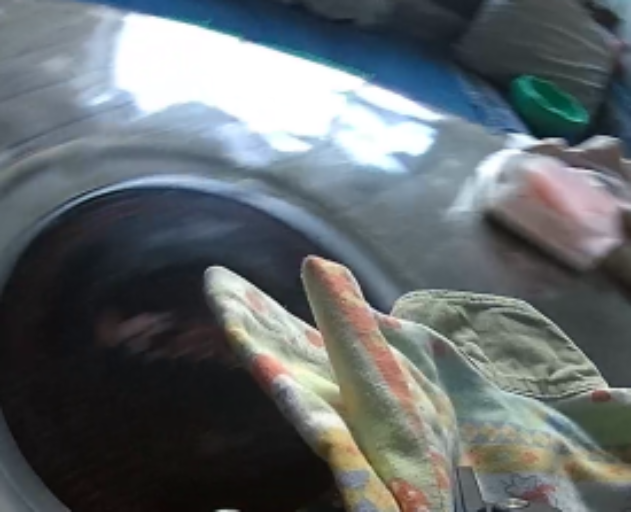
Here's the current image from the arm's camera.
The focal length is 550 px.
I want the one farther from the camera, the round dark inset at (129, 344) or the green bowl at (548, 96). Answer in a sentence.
Looking at the round dark inset at (129, 344) and the green bowl at (548, 96), the one further back is the green bowl.
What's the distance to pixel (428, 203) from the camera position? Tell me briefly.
Pixel (428, 203) lies at roughly 17.6 inches from the camera.
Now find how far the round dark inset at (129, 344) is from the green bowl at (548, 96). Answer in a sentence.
Taking depth into account, the green bowl at (548, 96) and the round dark inset at (129, 344) are 72.5 inches apart.
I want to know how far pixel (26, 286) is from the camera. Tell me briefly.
The picture puts pixel (26, 286) at a depth of 10.1 inches.
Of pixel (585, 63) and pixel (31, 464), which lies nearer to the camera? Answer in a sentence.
Between pixel (585, 63) and pixel (31, 464), the one more in the foreground is pixel (31, 464).
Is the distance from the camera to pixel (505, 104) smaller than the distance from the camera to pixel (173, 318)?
No
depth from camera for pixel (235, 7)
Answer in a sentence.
The estimated depth of pixel (235, 7) from the camera is 56.5 inches.
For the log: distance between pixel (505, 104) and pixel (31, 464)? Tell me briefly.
The distance from pixel (505, 104) to pixel (31, 464) is 70.3 inches.
